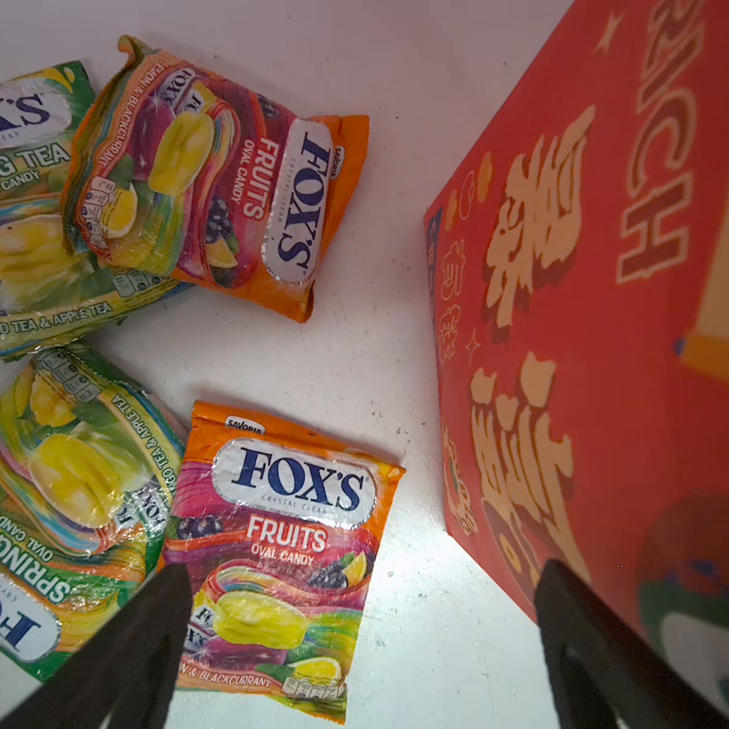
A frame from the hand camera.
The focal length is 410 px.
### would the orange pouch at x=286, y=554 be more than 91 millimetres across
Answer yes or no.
yes

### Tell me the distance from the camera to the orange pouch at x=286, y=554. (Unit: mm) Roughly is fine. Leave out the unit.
228

